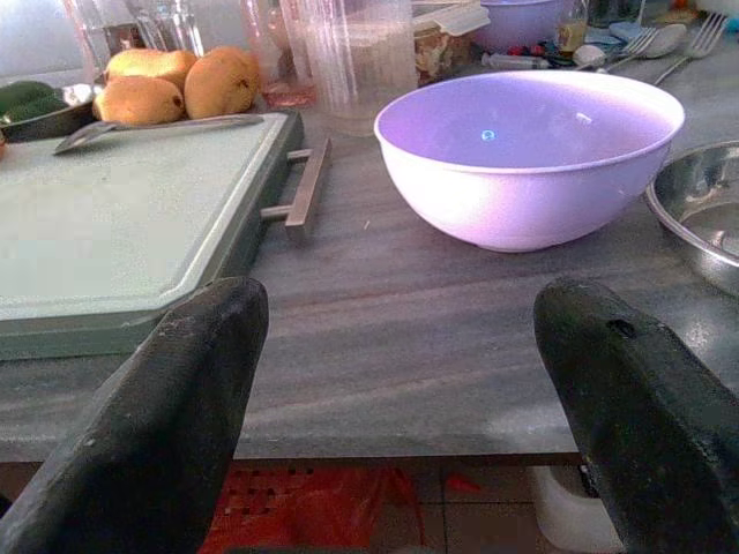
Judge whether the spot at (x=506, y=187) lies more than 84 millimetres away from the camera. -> yes
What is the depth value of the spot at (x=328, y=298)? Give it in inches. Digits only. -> 9
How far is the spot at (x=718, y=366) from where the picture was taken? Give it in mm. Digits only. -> 165
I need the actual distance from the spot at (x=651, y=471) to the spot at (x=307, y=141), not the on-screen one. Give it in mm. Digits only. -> 372
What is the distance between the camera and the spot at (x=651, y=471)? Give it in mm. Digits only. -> 64
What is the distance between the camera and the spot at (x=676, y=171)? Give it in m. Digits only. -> 0.23
